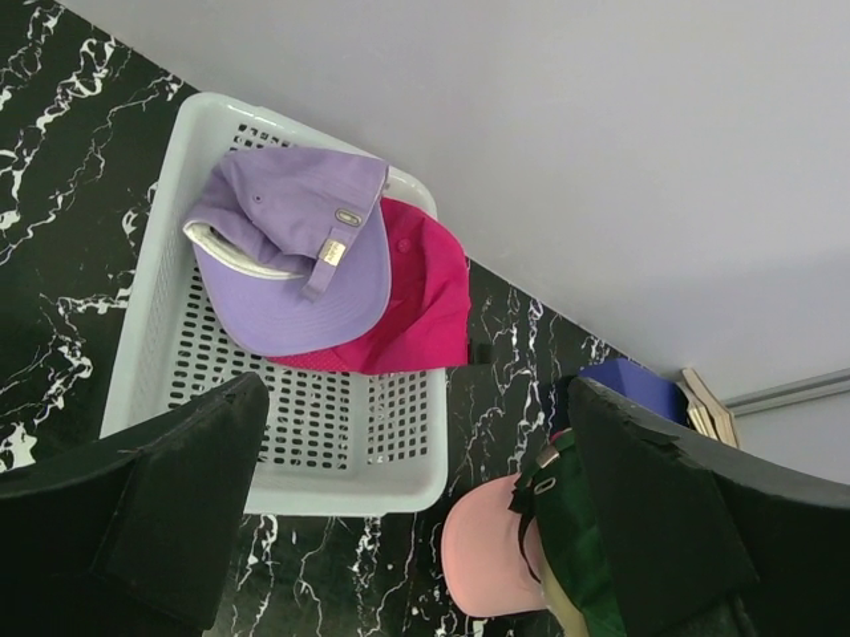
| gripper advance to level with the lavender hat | 27.7 cm |
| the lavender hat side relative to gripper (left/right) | left |
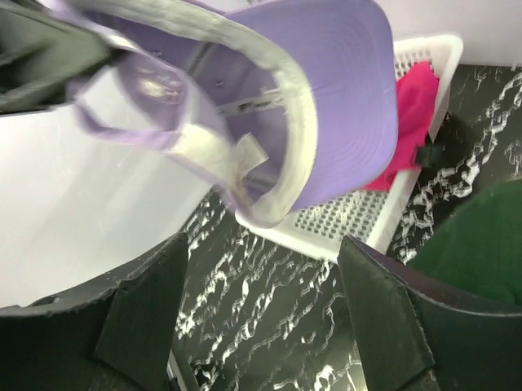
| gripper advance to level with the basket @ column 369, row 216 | 21.3 cm |
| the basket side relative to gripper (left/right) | right |
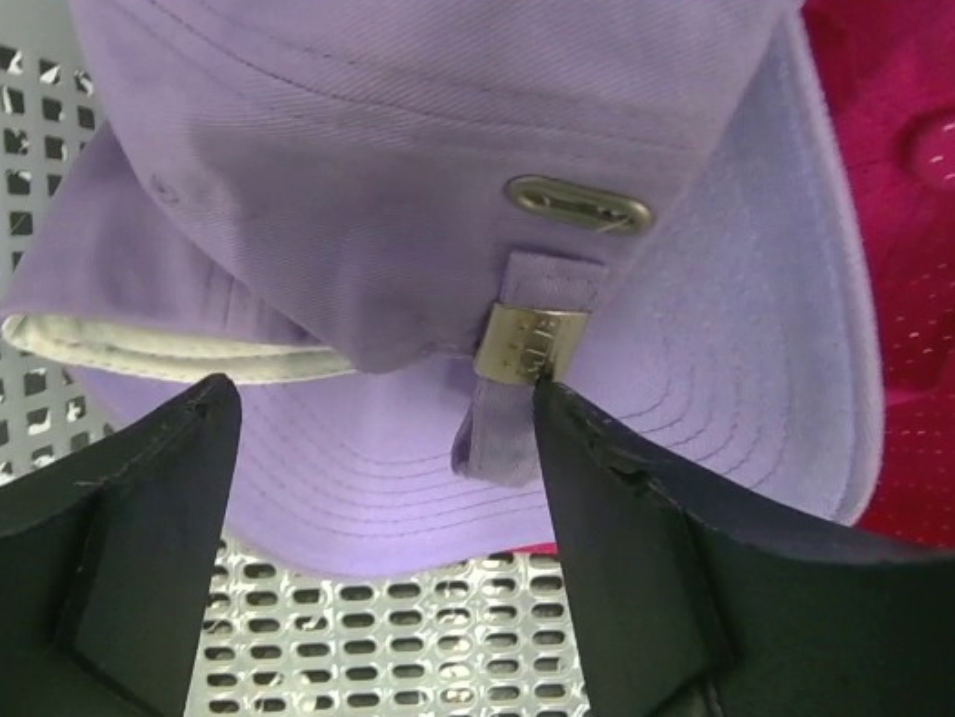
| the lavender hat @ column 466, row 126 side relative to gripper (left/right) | right |
